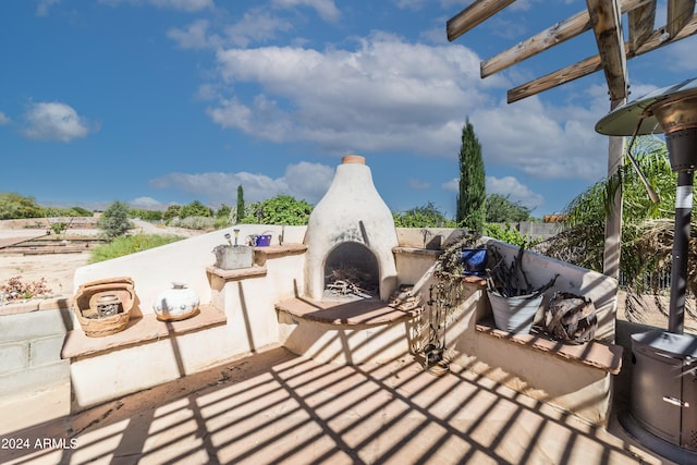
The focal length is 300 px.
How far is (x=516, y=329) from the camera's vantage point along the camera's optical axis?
9.74ft

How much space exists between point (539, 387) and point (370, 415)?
1638 millimetres

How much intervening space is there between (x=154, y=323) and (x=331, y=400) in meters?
2.30

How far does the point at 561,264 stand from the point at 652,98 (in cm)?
167

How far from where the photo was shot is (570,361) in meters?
2.58

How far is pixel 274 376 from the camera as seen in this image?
3.43 m

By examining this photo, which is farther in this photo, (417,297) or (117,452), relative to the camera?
(417,297)

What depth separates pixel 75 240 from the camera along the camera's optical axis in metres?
12.3

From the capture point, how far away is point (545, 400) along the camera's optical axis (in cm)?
281

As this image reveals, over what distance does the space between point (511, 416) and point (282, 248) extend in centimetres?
328

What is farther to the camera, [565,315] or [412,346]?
[412,346]

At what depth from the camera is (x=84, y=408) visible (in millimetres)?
2887

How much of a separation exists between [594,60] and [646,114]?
1020 mm

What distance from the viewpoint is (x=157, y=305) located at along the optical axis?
3623 millimetres

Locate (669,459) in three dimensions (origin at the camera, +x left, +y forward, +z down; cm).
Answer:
(-229, 213, 162)

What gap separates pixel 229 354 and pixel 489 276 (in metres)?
3.38

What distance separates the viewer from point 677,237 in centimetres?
221

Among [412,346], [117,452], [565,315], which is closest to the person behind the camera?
[117,452]

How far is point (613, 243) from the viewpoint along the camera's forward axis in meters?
2.79

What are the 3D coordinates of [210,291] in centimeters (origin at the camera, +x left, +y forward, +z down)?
(200, 431, 85)

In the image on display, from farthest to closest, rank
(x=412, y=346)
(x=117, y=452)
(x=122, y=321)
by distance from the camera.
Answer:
1. (x=412, y=346)
2. (x=122, y=321)
3. (x=117, y=452)

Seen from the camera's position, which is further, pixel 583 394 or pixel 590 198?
pixel 590 198

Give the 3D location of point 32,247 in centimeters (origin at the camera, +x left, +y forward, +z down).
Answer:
(1068, 1005, 51)
